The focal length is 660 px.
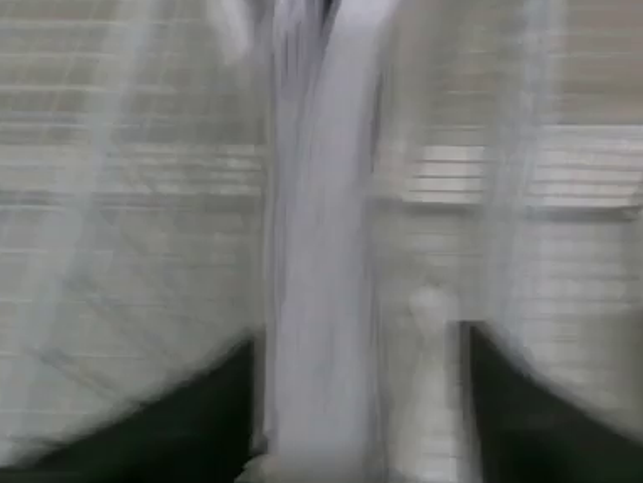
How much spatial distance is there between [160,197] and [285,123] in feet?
1.017

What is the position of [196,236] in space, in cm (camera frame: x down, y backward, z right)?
(-0.3, -40.4, -7.4)

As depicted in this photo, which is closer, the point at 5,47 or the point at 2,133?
the point at 5,47

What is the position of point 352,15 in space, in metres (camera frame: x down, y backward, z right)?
(-0.043, -0.126, 0.006)

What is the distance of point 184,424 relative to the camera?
4.08 inches

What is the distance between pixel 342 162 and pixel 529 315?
0.855ft

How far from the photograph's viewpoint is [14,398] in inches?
14.49

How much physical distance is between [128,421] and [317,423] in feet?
0.098

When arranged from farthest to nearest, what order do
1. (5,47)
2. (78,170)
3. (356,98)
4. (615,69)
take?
(78,170), (5,47), (615,69), (356,98)

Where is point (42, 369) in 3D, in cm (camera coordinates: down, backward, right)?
(7.0, -37.5, -15.1)

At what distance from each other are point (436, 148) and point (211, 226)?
0.145m

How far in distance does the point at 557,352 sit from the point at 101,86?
0.311 meters

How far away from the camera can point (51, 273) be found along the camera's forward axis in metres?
0.405

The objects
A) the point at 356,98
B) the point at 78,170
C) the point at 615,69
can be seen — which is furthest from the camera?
the point at 78,170

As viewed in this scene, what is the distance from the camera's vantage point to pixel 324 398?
0.108 m

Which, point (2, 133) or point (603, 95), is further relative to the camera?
point (2, 133)

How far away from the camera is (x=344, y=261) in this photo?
0.115 m

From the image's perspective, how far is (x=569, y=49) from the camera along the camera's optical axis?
0.348 metres

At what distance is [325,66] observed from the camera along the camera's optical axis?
124mm

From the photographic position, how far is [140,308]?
0.386m

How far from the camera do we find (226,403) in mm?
115

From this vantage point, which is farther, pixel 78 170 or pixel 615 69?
pixel 78 170

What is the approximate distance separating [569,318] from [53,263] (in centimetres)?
30.1
